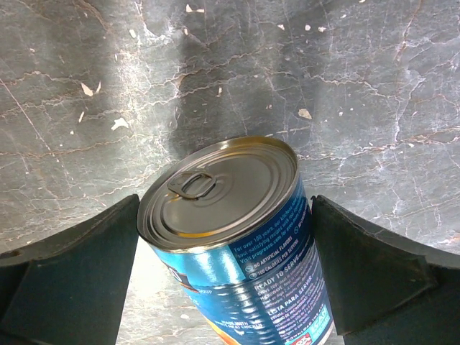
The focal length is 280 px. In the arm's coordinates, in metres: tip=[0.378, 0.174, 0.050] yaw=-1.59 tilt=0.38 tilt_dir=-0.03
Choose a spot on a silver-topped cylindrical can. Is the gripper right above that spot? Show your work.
Silver-topped cylindrical can: at (224, 217)
Where the gripper would land: (226, 205)
Gap right in the image ≈ 0.000 m
Gap up in the image ≈ 0.011 m (measured parallel to the ground, though from here the point appears below the landing spot)
Image right, in the arm's axes = (cos(yaw), sin(yaw)) = (cos(-1.59), sin(-1.59)) = (-0.019, -1.000)
Image up, in the arm's axes = (-sin(yaw), cos(yaw)) = (1.000, -0.019)
Move = gap right * image right + gap up * image up = 0.000 * (-0.019, -1.000) + 0.011 * (1.000, -0.019) = (0.011, 0.000) m
Target = tip + move = (0.378, 0.174) + (0.011, 0.000) = (0.389, 0.174) m
Distance to move = sqrt(0.011^2 + 0.000^2) = 0.011 m
Lined up (within 0.02 m)? 0.011 < 0.02, so yes
